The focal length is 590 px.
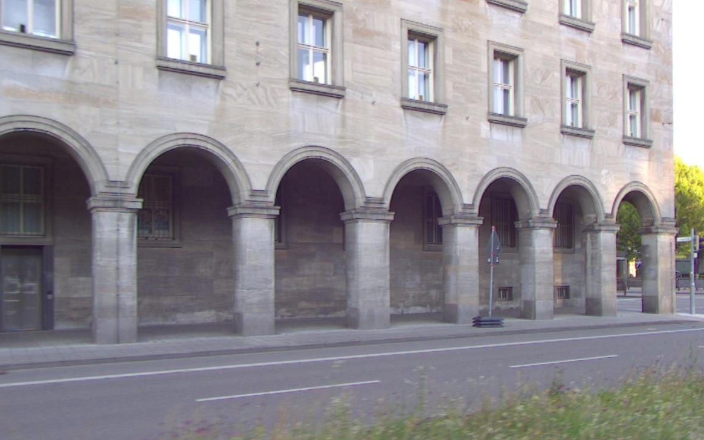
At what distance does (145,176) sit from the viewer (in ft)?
65.6

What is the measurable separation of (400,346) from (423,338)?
5.76 feet

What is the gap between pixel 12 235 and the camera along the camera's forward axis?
1532cm

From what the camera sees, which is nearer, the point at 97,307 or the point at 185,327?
the point at 97,307

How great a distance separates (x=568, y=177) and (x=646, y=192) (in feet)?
15.7

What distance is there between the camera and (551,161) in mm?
22131

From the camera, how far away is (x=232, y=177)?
50.8 ft

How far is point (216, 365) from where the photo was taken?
33.8 feet

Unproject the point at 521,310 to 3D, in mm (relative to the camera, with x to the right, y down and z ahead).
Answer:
(5985, 3098, 21509)

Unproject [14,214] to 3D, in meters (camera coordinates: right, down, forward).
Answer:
(-9.22, -0.17, 15.63)

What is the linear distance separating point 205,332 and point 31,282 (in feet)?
18.8

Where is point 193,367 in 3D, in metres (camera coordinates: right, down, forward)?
(-2.78, 2.49, 10.13)

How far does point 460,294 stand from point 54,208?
12.5m

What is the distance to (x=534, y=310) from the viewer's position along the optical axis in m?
21.3

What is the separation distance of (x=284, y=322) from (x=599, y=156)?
14.2m

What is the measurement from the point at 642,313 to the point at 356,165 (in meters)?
12.3

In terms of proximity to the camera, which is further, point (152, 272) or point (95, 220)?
point (152, 272)

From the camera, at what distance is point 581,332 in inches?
642

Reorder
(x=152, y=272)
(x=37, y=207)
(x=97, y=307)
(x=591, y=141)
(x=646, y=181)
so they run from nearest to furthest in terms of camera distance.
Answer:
1. (x=97, y=307)
2. (x=37, y=207)
3. (x=152, y=272)
4. (x=591, y=141)
5. (x=646, y=181)

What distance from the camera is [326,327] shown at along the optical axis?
1617 centimetres

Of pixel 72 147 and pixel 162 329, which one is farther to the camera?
pixel 162 329

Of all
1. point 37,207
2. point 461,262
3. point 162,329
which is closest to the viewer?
point 162,329

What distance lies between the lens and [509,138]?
21.1 m
